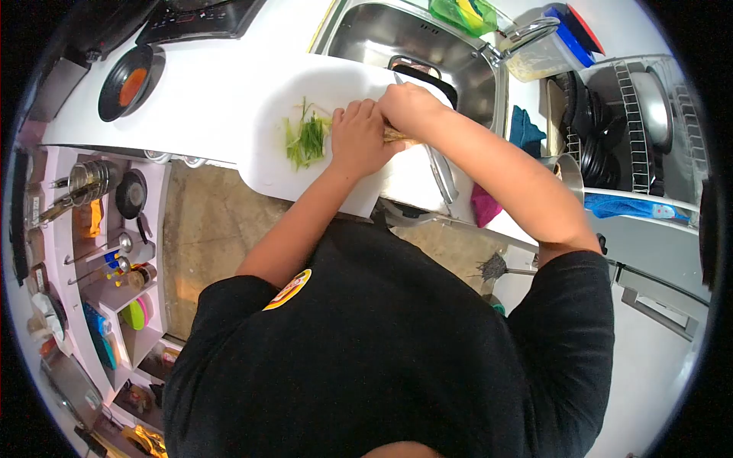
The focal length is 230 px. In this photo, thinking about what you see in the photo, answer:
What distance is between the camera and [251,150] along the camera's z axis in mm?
328

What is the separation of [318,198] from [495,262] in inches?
64.27

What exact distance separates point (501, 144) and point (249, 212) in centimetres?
111.1

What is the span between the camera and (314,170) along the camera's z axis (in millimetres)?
363

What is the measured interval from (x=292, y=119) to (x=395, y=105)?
0.18m

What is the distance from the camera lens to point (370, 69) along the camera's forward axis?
355 mm

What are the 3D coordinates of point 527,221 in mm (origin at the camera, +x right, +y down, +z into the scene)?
(175, -10, 203)

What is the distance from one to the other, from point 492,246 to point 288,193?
1657 mm

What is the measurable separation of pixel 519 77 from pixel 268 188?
2.201 feet

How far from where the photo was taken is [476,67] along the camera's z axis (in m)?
0.49

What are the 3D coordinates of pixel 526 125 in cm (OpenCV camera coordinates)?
(41.4, -26.8, 43.8)

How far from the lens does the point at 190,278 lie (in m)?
1.11

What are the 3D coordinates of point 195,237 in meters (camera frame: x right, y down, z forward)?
(-0.892, 0.036, 1.015)

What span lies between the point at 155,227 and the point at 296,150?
1226 millimetres

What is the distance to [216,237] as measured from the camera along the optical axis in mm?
1018

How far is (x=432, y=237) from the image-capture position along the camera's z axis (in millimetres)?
1374

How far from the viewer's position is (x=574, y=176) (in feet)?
1.28

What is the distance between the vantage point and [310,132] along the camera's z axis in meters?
0.35
